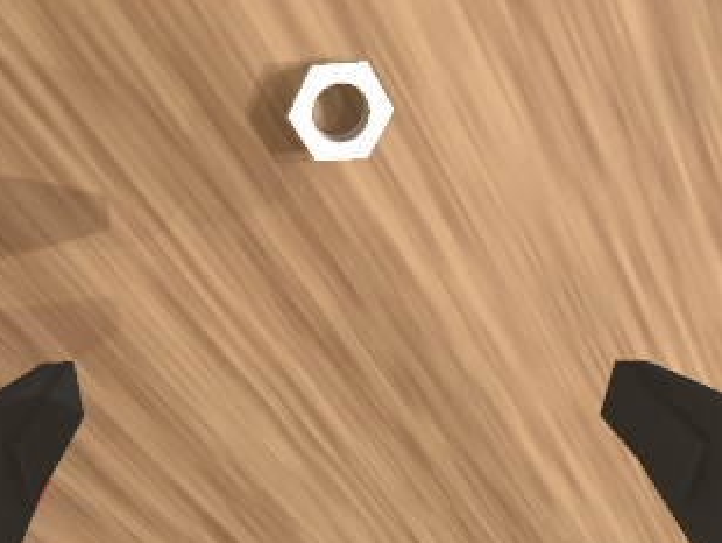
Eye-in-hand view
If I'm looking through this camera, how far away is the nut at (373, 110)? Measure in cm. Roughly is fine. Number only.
19
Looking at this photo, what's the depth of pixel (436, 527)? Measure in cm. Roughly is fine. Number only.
30
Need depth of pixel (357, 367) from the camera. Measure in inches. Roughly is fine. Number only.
10
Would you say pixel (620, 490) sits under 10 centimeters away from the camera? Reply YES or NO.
NO.
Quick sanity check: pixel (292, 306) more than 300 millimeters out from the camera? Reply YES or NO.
NO.
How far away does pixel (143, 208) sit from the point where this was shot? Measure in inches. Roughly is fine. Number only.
8
